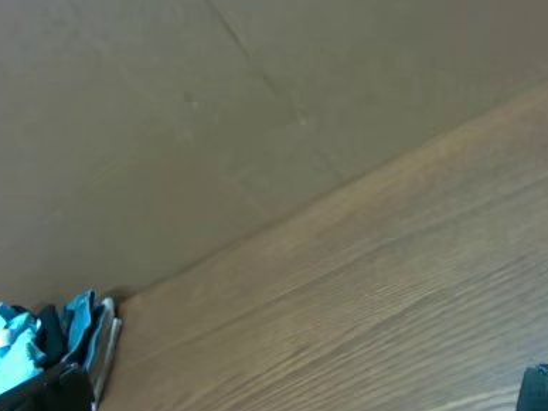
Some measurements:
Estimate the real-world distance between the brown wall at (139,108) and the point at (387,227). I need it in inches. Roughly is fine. 14
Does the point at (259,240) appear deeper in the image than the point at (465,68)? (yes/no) yes
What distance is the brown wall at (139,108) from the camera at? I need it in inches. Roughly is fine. 25
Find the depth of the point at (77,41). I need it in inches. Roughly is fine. 23
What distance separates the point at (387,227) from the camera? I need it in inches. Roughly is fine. 23
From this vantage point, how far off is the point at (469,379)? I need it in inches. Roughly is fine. 16
